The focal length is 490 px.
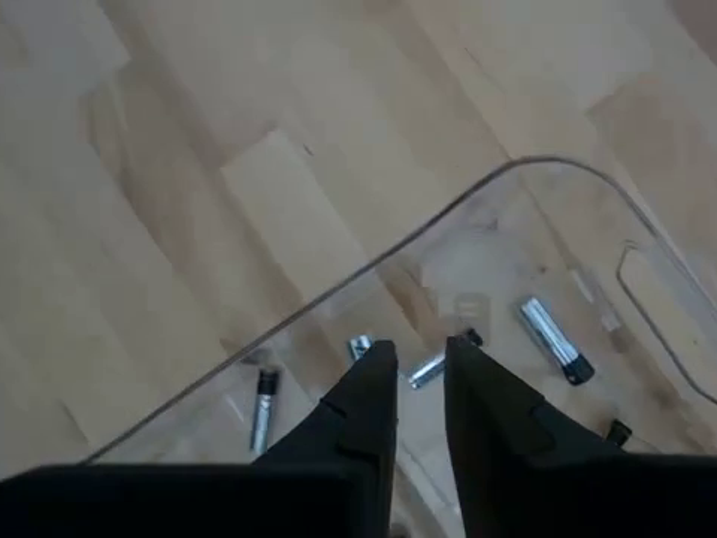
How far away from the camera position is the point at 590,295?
0.826 ft

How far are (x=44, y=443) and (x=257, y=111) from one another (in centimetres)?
21.9

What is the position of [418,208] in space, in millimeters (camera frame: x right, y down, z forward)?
(32, -32, 258)

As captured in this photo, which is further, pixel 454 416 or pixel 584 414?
pixel 584 414

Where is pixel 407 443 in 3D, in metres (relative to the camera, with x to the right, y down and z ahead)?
(0.026, 0.092, 0.256)

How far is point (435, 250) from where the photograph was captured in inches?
10.13

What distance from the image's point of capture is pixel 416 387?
25.6 cm

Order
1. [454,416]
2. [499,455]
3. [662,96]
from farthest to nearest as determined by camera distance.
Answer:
1. [662,96]
2. [454,416]
3. [499,455]

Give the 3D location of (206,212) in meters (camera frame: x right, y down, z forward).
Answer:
(-0.082, -0.030, 0.266)

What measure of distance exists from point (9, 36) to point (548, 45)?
0.973ft

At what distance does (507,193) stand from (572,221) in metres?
0.037

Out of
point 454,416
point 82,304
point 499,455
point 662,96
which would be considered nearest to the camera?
point 499,455

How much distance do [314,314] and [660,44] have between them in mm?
231

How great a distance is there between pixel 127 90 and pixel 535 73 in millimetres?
221

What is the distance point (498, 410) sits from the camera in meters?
0.070

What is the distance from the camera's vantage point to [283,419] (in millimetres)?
262

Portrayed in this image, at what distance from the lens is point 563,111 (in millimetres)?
254

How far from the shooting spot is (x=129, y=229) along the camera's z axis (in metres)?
0.269

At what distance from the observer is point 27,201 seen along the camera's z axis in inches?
10.74

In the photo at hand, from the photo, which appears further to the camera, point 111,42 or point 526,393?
point 111,42

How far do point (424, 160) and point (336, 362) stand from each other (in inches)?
4.60

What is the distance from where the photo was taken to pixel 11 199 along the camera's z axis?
10.77 inches

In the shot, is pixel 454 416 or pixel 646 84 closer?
pixel 454 416
